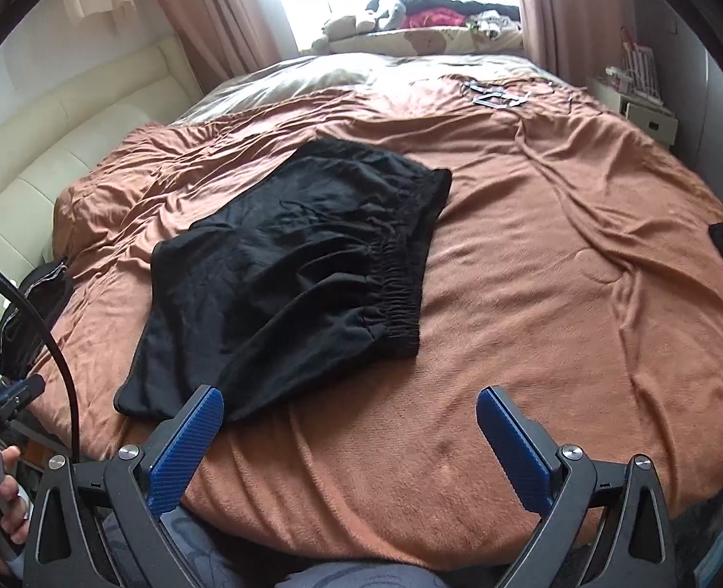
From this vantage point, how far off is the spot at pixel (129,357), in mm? Approximately 346 millimeters.
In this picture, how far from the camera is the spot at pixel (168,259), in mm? 384 millimeters or so.
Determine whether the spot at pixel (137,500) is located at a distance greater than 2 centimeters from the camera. Yep
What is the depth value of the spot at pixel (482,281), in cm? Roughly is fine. 30 centimeters or so.
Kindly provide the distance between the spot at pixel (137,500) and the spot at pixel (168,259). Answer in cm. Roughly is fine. That's roughly 41 centimeters.
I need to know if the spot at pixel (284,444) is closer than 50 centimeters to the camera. Yep
